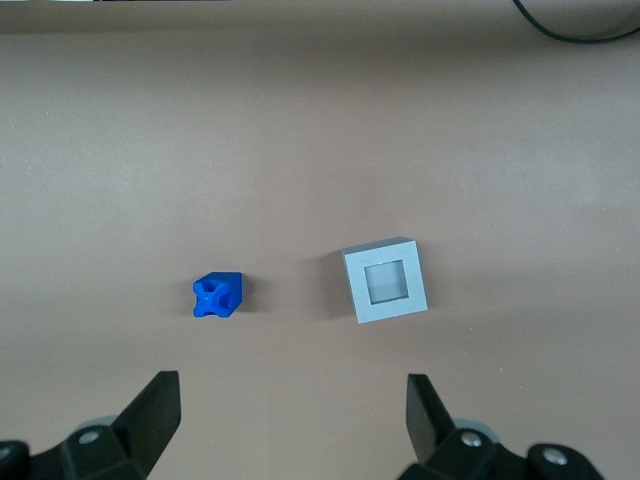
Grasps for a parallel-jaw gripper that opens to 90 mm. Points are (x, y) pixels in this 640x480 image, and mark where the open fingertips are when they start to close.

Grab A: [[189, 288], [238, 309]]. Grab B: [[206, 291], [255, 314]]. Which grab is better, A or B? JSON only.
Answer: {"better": "A", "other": "finger_hits_object"}

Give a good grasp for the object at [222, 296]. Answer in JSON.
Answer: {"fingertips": [[211, 267], [212, 324]]}

